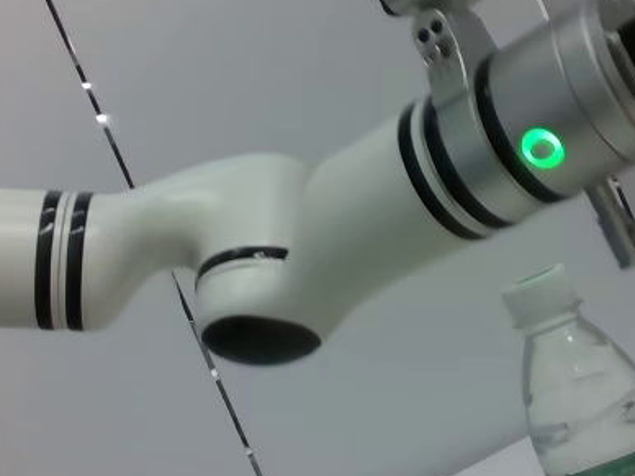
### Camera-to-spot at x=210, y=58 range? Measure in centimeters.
83.2

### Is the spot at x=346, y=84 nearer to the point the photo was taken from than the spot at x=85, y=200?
No

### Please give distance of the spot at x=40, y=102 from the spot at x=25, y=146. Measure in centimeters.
3.7

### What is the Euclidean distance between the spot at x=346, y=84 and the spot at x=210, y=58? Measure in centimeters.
11.6

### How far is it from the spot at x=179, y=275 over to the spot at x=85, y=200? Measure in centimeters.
37.8

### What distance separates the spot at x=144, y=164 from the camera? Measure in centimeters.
81.7

